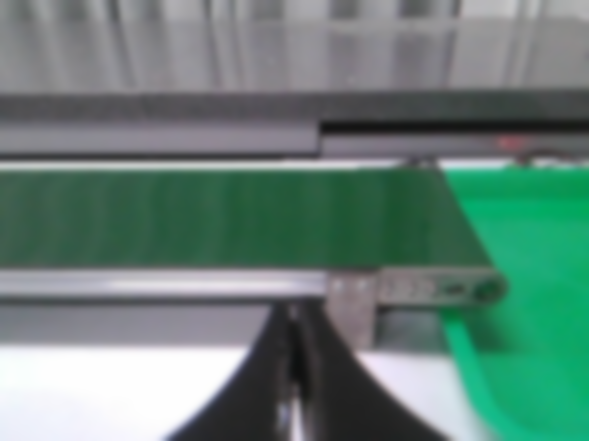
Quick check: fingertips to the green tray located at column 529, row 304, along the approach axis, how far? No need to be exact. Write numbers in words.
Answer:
twenty-one centimetres
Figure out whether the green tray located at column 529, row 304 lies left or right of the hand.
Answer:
right
